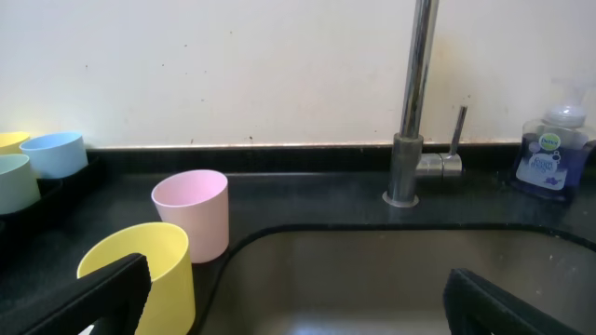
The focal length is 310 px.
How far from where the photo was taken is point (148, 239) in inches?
10.52

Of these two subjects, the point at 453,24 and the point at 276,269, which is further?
the point at 453,24

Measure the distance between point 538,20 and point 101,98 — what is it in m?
0.655

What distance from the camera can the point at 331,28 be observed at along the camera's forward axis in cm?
42.8

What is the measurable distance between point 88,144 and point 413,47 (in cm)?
52.6

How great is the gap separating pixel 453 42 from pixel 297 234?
1.154ft

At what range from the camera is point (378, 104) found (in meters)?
0.470

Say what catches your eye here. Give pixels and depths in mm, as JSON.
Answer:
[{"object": "tap", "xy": [410, 112], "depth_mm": 380}, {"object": "soap bottle", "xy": [551, 154], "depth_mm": 406}]

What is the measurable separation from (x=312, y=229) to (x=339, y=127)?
18.2 centimetres

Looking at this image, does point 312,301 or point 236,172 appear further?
point 236,172

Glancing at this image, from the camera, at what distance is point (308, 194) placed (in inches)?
17.67

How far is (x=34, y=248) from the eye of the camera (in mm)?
365

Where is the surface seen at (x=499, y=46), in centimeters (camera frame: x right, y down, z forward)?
(29.2, -17.8, 43.5)

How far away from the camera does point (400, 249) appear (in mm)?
386

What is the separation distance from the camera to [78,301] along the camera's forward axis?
0.221ft

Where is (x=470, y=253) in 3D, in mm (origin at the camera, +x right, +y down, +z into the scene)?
(220, 105, 383)

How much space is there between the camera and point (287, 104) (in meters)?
0.475

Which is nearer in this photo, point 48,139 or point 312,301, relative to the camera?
point 312,301
